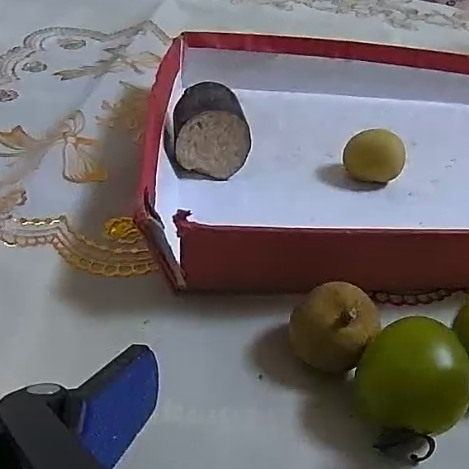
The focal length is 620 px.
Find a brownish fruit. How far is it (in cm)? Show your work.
Location: (334, 324)
Edge pixels: (305, 364), (359, 287)
Size in pixels = √((359 − 305)² + (364 − 287)²) = 94 px
True size ≈ 2.9 cm
Depth = focal length × true size ÷ size in pixels = 620 × 2.9 ÷ 94 = 19.1 cm
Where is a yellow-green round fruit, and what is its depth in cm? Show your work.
Location: (373, 155)
Edge pixels: (341, 157), (406, 157)
Size in pixels = 406 − 341 = 65 px
True size ≈ 3.1 cm
Depth = focal length × true size ÷ size in pixels = 620 × 3.1 ÷ 65 = 29.6 cm
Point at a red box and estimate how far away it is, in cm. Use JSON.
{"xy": [454, 248], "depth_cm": 21.3}
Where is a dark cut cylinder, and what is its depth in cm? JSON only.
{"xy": [208, 143], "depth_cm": 26.6}
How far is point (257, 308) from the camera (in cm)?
20.9
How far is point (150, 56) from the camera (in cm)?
39.3
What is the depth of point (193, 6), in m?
0.515
